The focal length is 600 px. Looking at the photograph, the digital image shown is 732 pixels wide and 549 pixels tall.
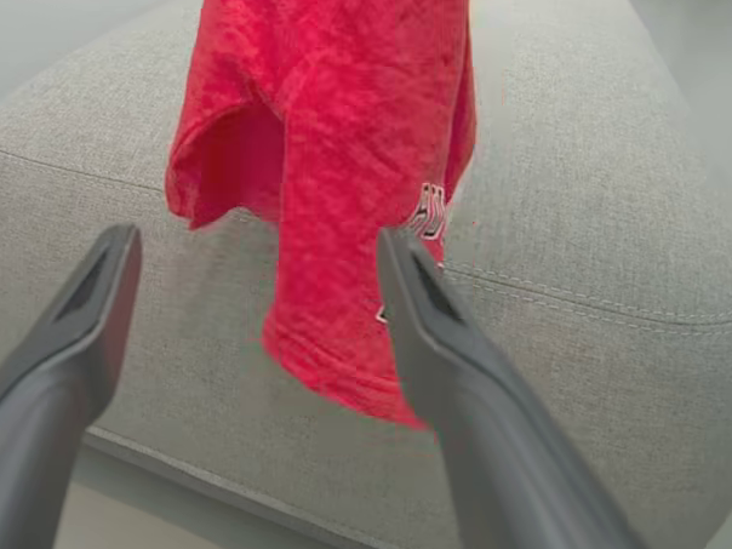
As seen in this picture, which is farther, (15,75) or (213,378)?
(15,75)

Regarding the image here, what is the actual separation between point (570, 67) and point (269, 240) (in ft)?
1.012

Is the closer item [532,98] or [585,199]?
[585,199]

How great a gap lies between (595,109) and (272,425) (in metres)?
0.311

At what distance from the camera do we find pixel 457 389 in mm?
84

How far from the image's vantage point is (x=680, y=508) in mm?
357

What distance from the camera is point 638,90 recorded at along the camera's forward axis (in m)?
0.495

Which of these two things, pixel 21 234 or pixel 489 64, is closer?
pixel 21 234

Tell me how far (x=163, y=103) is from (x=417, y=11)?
0.792 ft

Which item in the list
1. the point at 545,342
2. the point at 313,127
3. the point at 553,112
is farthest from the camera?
the point at 553,112

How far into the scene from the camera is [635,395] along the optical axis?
1.082ft

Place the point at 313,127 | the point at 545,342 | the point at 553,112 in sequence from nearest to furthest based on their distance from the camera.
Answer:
the point at 313,127 < the point at 545,342 < the point at 553,112

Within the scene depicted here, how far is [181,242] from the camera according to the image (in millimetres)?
336

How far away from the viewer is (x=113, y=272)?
0.087m

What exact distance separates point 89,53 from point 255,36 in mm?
318

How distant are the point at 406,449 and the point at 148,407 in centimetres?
17.7

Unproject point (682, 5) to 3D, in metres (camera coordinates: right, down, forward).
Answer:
(1.136, -0.975, 2.269)

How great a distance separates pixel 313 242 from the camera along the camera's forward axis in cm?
20.7

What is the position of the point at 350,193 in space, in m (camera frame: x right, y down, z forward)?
(-0.005, -0.028, 0.202)

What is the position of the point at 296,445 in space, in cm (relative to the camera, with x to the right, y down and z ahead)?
(-4.4, 10.7, 38.4)

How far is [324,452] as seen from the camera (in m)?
0.380

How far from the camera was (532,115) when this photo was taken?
0.418m

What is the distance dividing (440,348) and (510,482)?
21 millimetres
